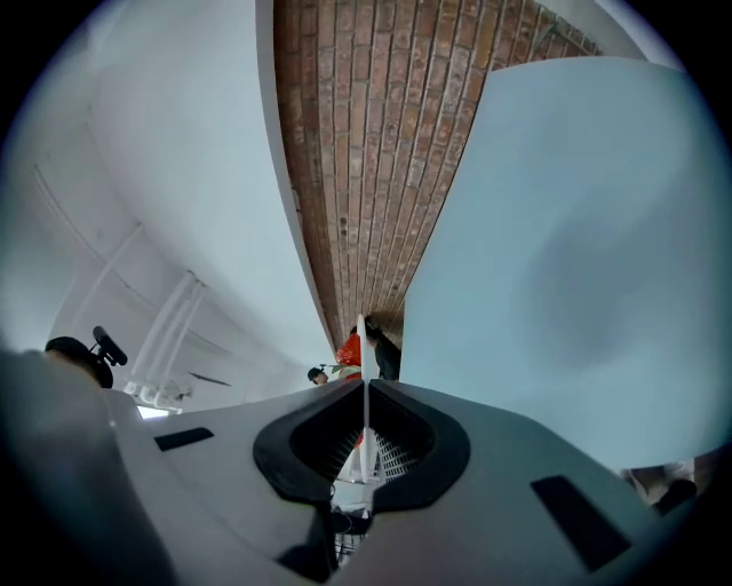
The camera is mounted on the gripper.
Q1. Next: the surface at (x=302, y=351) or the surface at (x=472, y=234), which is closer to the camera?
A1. surface at (x=472, y=234)

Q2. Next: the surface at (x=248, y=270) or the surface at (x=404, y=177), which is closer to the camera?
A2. surface at (x=404, y=177)

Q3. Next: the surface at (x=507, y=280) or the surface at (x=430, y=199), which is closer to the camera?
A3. surface at (x=507, y=280)

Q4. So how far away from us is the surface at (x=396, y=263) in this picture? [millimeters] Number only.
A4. 984

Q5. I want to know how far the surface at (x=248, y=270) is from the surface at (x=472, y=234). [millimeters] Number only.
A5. 1322

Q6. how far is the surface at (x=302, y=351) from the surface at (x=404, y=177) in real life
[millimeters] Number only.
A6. 3017

